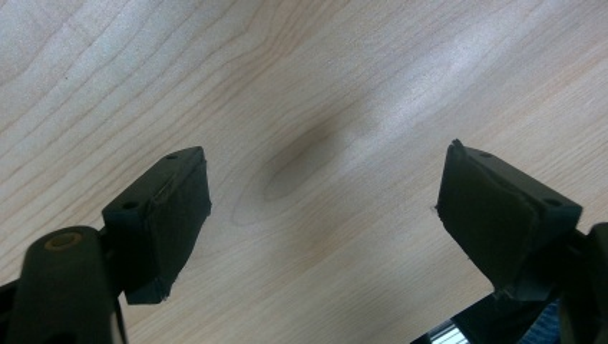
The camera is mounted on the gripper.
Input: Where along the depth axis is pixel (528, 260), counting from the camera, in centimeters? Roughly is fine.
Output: 7 cm.
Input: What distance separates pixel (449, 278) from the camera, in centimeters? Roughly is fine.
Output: 17 cm.
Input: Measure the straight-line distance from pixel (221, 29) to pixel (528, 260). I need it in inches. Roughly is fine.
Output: 5 in.
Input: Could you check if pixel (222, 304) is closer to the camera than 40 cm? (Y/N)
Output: Y.
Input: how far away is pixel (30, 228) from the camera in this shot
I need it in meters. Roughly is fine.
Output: 0.15 m.
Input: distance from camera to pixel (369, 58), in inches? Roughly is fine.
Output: 5 in.
